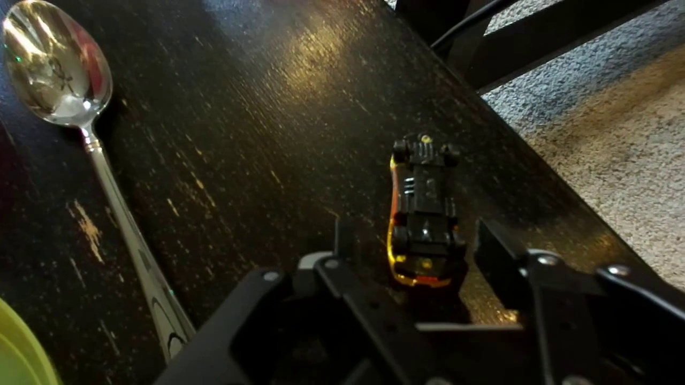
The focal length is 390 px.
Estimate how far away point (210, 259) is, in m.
0.175
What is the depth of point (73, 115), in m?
0.186
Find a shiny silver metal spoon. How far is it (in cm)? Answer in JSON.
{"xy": [109, 178], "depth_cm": 17.7}
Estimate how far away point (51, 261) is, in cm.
17.0
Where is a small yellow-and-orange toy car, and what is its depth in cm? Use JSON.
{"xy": [424, 208], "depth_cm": 16.6}
